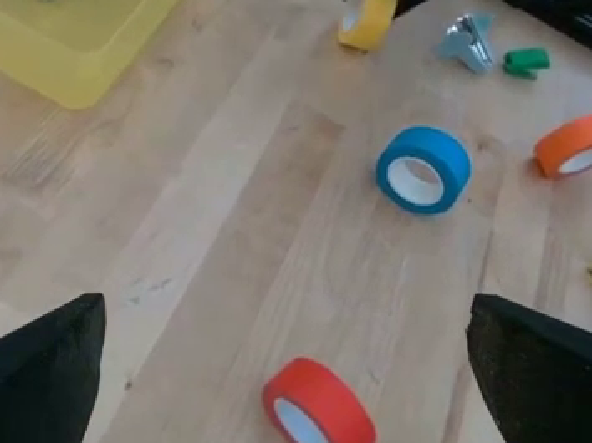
To bring the red tape roll at [315, 410] into the middle of the view after focusing on the blue tape, should I tell the operator to pan left or right?
Answer: left
Which side, left or right, should the arm veer to avoid clipping the blue tape?
Answer: left
Which statement about distance from the camera is true: the red tape roll at [315, 410] is nearer or the yellow tape roll at [367, 20] is nearer?
Answer: the red tape roll is nearer
